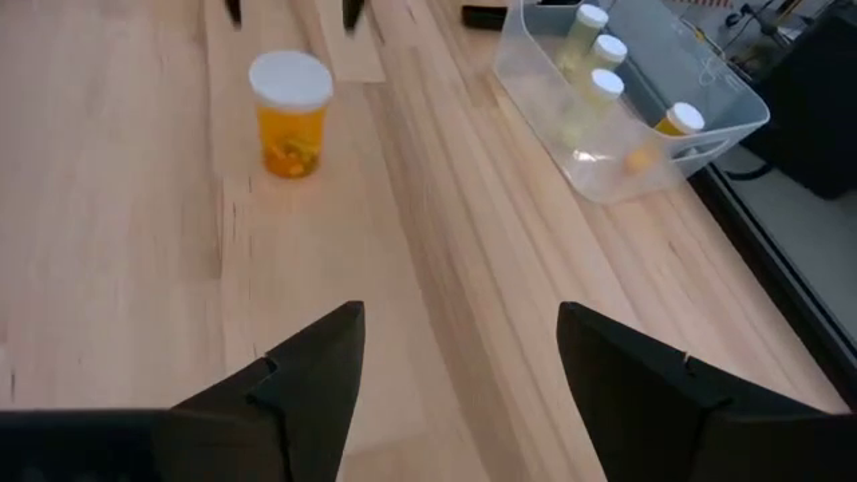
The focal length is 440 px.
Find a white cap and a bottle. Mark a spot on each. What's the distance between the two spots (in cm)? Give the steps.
White cap: pixel (289, 78), depth: about 24.1 cm
Bottle: pixel (603, 89), depth: about 31.7 cm
Gap across the image: about 20.7 cm
Depth gap = 31.7 - 24.1 = 7.6 cm
Total distance = sqrt(gap across the image^2 + depth gap^2) = sqrt(20.7^2 + 7.6^2) = 22.1 cm
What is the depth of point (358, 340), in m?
0.095
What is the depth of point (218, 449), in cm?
4.3
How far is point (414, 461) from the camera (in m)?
0.214
